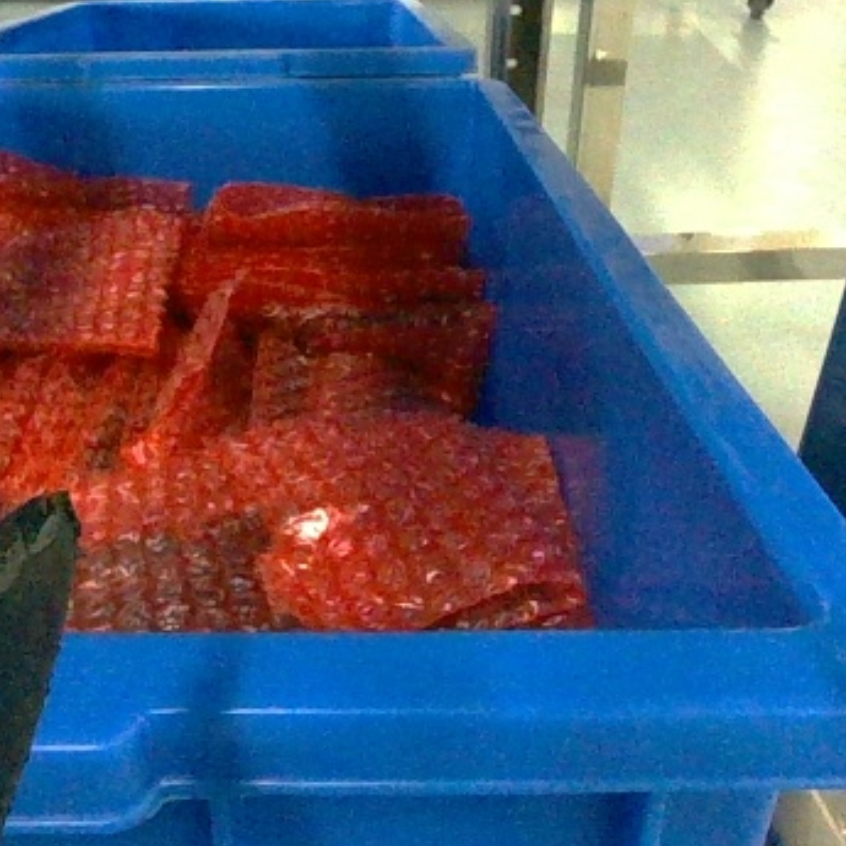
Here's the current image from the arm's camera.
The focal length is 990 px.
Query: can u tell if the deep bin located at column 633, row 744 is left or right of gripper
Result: With the gripper as reference, the deep bin located at column 633, row 744 sits to the right.
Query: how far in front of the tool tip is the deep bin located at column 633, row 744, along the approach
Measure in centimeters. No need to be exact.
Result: The forward offset of the deep bin located at column 633, row 744 from the gripper's fingertips along the gripper's axis is 1 centimeter.
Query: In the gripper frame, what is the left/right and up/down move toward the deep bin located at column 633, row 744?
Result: In the gripper's own frame, pointing the fingers straight at the deep bin located at column 633, row 744 calls for a shift of 0.027 m right and 0.051 m down.
